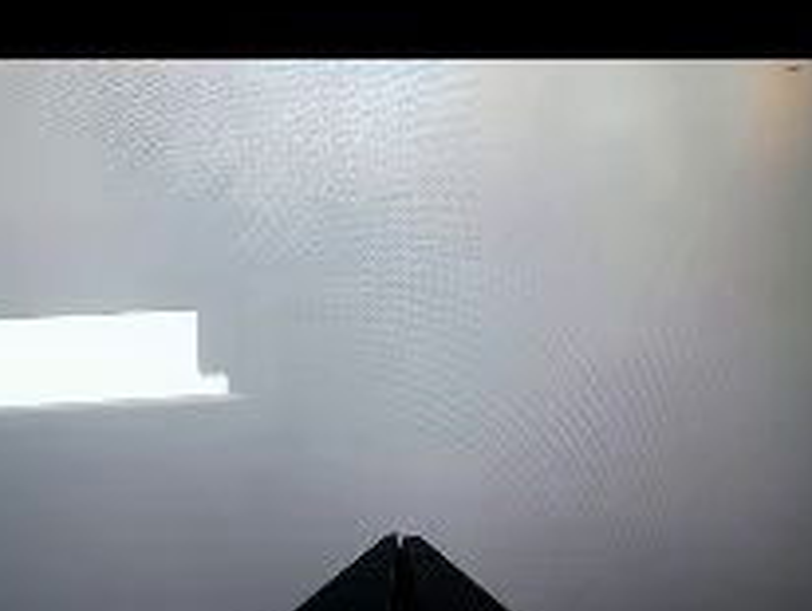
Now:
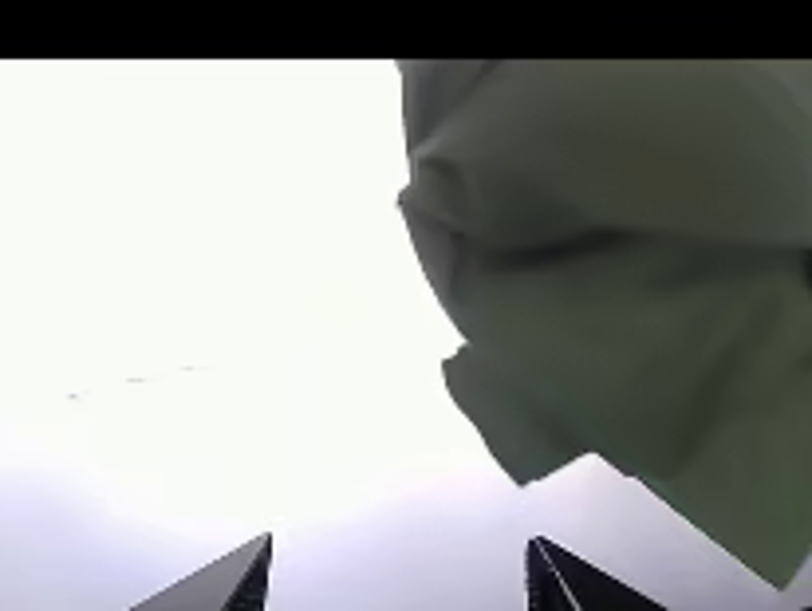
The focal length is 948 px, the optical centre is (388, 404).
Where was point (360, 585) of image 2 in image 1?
[525, 520]
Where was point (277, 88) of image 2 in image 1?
out of view
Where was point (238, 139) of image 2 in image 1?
out of view
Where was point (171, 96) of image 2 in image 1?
out of view
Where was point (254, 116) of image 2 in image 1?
out of view
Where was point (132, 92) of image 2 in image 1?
out of view
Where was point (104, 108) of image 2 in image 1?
out of view
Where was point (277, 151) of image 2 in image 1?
out of view
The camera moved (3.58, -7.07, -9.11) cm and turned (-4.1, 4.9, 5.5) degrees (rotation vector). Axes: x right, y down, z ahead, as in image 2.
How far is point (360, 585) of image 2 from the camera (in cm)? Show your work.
Match in image 1: (525, 520)
Lens distortion: small
With the camera's turn undone = (525, 520) rotated by (4.1, -4.9, -5.5) degrees = (450, 441)
Parallax in y = 441 - 585 = -144 px
Pixels from centre = 441 - 404 = 37 px
Depth = (focal length * move down - pixels from centre * move ahead) / parallax = (948 * (-7.07) - 37 * (-9.11)) / (-144) = (-6702.36 - (-337.07)) / (-144) = -6365.29 / (-144) = 44.2 cm
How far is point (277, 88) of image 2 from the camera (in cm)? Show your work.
Match in image 1: out of view, so can't triangulate
Depth by eye: about 36.0 cm
